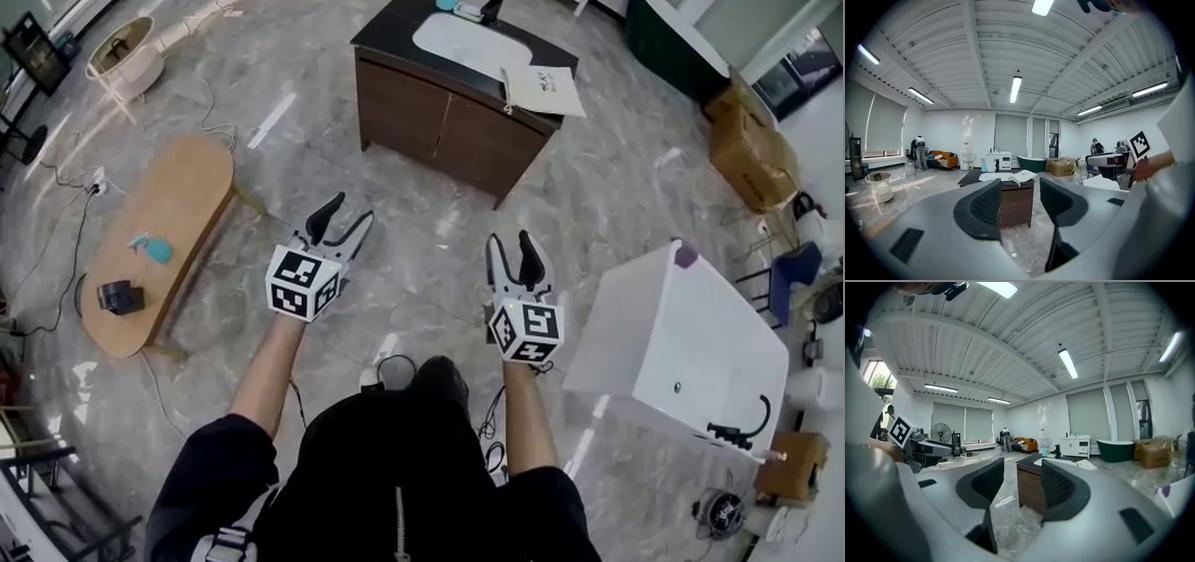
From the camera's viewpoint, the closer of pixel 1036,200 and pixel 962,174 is pixel 1036,200.
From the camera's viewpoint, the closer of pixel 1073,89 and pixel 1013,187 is pixel 1013,187.
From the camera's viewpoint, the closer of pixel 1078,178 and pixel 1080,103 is pixel 1078,178.
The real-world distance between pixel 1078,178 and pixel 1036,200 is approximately 191 cm.
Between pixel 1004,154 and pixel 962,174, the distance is 168 cm.
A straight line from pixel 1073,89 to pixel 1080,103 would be 106 cm long.
